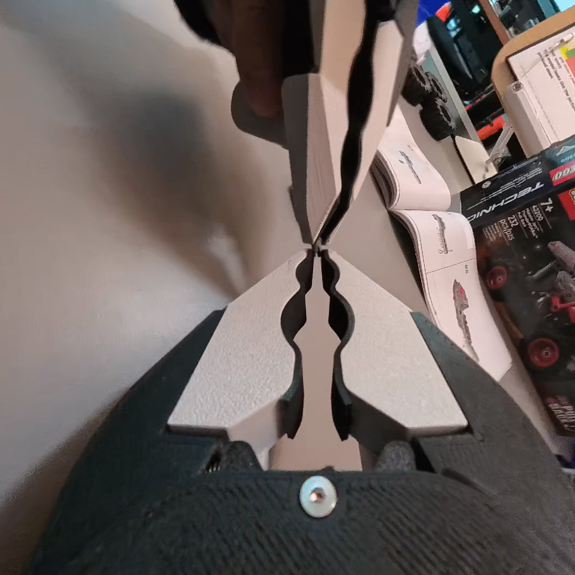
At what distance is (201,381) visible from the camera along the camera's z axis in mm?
75

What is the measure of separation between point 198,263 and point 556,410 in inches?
16.61

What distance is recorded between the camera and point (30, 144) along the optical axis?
0.449ft

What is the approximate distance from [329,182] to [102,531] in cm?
11.7

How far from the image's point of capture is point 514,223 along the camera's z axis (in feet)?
1.058

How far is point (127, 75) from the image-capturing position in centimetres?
17.4

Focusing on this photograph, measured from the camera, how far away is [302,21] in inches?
3.80

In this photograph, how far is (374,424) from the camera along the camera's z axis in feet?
0.219

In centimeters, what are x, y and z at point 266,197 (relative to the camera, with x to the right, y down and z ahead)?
(-1.2, -5.9, 20.2)

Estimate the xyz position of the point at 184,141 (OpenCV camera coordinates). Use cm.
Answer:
(-5.7, -8.3, 18.0)

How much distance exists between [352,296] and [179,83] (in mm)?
178

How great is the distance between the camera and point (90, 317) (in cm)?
12.9

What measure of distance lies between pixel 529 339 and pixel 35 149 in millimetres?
449

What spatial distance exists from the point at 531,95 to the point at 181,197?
480 millimetres

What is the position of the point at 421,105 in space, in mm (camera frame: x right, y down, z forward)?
(204, -275, 441)

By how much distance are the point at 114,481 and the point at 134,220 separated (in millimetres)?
119

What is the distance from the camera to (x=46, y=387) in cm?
11.5

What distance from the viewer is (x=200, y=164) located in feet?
0.595
